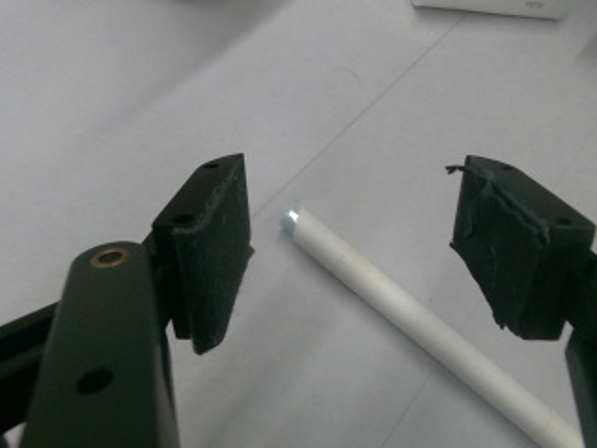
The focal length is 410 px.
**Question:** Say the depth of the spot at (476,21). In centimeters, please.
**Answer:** Looking through the camera, the spot at (476,21) is about 22.0cm away.

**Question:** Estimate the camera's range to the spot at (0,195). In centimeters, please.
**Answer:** The estimated depth of the spot at (0,195) from the camera is 16.4cm.

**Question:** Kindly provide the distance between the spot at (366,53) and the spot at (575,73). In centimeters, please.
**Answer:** Going straight from the spot at (366,53) to the spot at (575,73) covers 11.8cm.

